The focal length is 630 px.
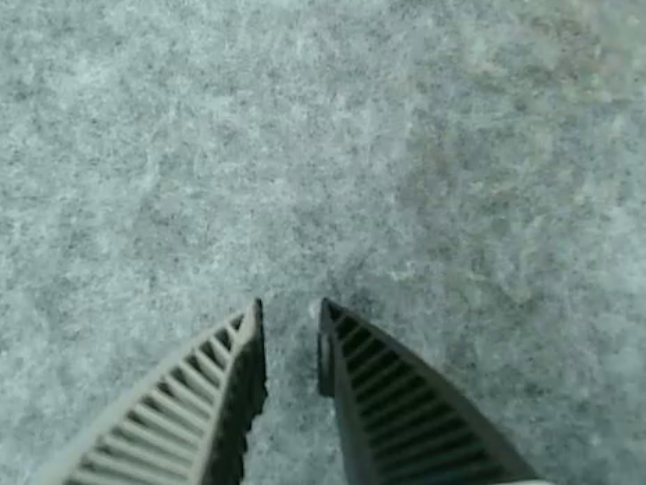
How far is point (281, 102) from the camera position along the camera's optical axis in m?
0.153

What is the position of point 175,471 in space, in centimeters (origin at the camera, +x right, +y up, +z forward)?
(-2.0, -3.1, 8.5)

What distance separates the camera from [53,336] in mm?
142

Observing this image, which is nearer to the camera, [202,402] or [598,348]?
[202,402]

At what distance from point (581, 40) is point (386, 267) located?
7.5 centimetres

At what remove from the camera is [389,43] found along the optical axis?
15.6cm

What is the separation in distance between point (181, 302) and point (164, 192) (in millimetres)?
27

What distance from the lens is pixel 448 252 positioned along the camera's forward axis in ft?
0.481

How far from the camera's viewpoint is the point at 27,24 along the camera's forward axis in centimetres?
15.7

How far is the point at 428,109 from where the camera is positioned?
15.3cm

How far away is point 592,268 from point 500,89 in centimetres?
4.8

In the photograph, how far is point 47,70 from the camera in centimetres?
15.4

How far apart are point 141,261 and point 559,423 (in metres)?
0.100

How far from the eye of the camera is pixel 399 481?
0.082m

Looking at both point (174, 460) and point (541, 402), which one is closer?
point (174, 460)

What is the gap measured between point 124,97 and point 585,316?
120mm

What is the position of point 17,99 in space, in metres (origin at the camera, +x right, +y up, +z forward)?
(-0.074, 0.035, 0.153)

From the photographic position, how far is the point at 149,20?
0.157 metres

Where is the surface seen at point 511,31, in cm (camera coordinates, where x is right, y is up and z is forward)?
(4.7, 5.3, 15.7)

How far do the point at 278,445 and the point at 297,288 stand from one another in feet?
0.113
